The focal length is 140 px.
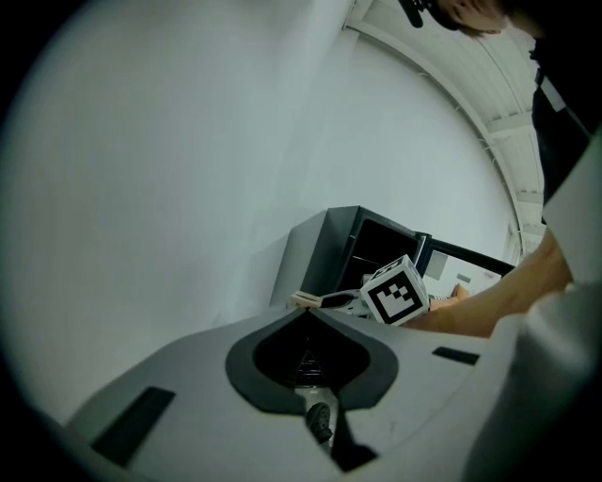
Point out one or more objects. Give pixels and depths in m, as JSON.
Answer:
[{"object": "open fridge", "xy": [377, 247], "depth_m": 0.561}]

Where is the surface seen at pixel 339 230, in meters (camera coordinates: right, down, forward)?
(0.139, -0.035, 0.571)

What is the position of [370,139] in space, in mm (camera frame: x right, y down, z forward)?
(413, -630, 750)

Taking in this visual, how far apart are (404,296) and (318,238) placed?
2.202 ft

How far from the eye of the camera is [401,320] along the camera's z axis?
5.64 inches

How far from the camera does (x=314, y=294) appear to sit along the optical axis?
0.630m

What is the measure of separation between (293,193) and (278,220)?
0.524ft

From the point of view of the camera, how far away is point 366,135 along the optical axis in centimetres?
74.0

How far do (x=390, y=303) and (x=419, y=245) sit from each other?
1.800 ft

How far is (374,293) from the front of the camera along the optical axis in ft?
0.522

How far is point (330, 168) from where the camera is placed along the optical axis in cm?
75.6

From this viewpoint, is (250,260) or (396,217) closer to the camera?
(250,260)

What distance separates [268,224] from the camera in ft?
2.334

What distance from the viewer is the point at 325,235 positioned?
0.708m

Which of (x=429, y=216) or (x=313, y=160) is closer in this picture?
(x=313, y=160)

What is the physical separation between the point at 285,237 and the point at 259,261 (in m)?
0.192

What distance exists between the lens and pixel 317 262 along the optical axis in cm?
71.8
